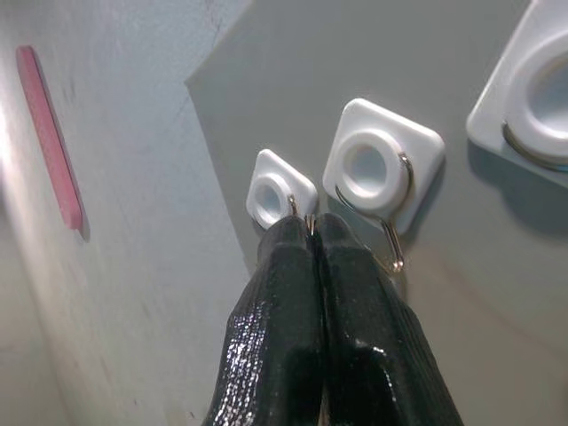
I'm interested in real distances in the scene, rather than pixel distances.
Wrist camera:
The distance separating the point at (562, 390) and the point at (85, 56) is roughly 41.3 cm.
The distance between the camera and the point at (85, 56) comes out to 34.6 cm.
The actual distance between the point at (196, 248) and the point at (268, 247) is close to 21.5 cm.
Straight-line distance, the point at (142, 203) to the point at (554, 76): 31.6 cm.
